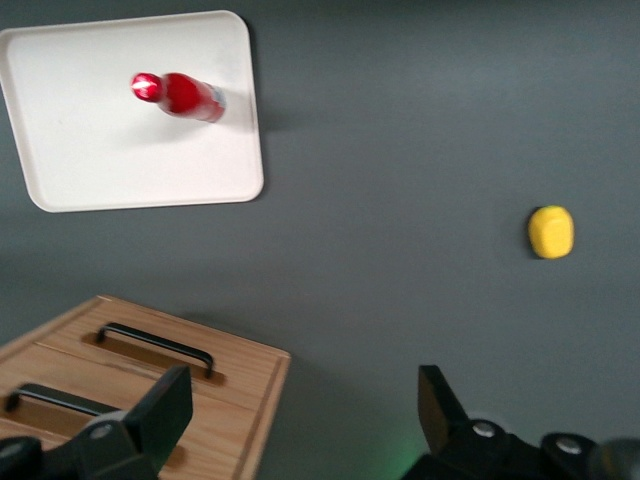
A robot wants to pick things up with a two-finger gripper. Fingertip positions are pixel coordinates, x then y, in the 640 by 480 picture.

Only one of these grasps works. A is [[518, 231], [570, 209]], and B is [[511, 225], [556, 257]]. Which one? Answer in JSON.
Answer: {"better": "A", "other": "slips"}

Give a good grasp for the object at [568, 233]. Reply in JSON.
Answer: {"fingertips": [[533, 256], [559, 202]]}

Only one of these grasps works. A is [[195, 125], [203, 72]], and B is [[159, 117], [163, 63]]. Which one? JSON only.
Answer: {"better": "B", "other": "misses"}

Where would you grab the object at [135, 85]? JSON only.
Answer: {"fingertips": [[162, 115], [170, 68]]}

